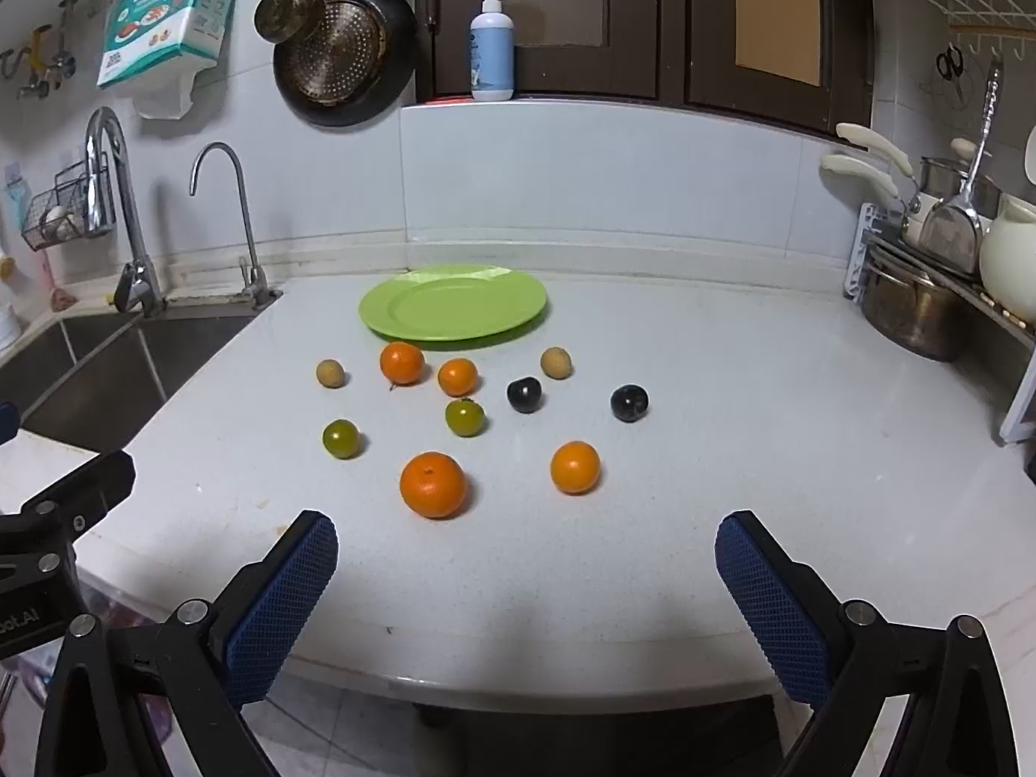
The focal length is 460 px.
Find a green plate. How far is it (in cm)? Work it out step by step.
Position in the image: (451, 302)
Edge pixels: (360, 302), (545, 302)
Apparent span = 545 - 360 = 185 px
Real span ≈ 21.7 cm
Depth = focal length * real span / apparent span = 460 * 21.7 / 185 = 54.0 cm
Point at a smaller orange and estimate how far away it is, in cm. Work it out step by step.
Position in the image: (576, 464)
Edge pixels: (575, 441), (575, 494)
Apparent span = 494 - 441 = 53 px
Real span ≈ 3.4 cm
Depth = focal length * real span / apparent span = 460 * 3.4 / 53 = 29.5 cm
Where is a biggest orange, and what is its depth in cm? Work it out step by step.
Position in the image: (430, 481)
Edge pixels: (403, 470), (464, 500)
Apparent span = sqrt((464 - 403)^2 + (500 - 470)^2) = 68 px
Real span ≈ 4.1 cm
Depth = focal length * real span / apparent span = 460 * 4.1 / 68 = 27.7 cm
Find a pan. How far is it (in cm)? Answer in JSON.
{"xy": [352, 60], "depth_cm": 46.2}
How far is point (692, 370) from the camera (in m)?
0.425
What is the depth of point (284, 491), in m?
0.282
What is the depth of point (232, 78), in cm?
49.3
